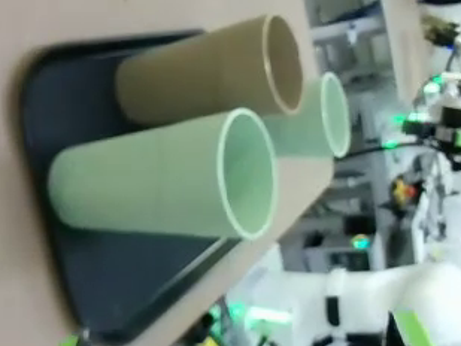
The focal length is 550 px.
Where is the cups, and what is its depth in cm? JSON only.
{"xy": [157, 181], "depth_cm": 35.3}
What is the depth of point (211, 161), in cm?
33.1
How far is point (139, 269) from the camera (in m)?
0.499
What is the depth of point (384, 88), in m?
2.373
